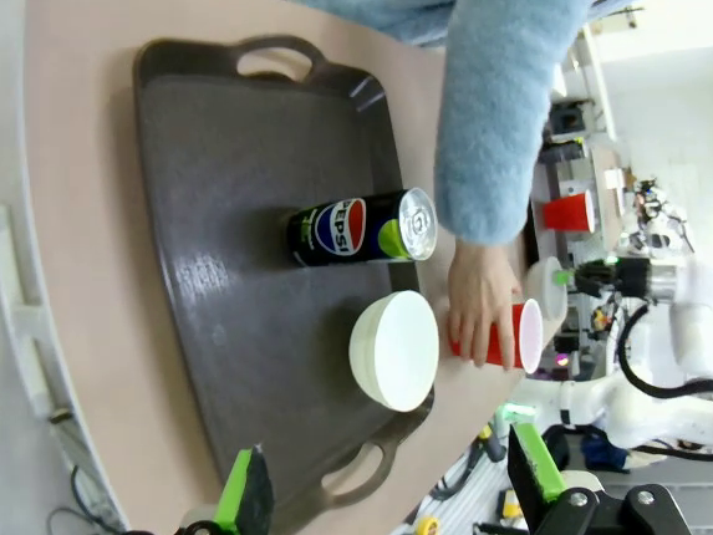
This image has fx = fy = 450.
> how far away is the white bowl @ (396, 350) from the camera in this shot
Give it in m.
approximately 0.396m
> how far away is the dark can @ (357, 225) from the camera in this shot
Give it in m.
approximately 0.315m
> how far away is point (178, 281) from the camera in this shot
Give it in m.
approximately 0.291m
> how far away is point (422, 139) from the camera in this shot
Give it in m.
approximately 0.578m
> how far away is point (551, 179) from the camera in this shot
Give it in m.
approximately 1.053m
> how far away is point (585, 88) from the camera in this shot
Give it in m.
approximately 4.085m
